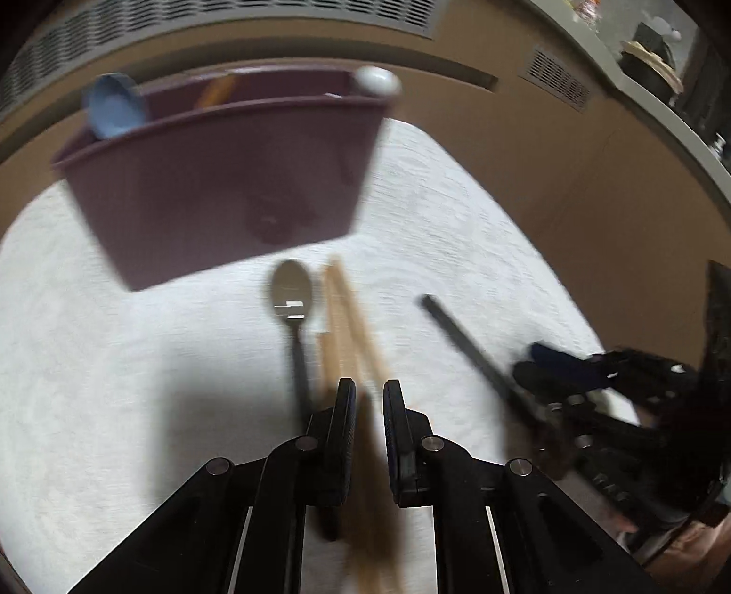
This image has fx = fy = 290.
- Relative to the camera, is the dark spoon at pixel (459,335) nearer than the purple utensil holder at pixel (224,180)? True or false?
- False
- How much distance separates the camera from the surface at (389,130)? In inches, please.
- 12.7 inches
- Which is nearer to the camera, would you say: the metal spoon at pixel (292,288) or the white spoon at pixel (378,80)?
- The white spoon
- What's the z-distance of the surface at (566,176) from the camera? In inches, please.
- 24.1 inches
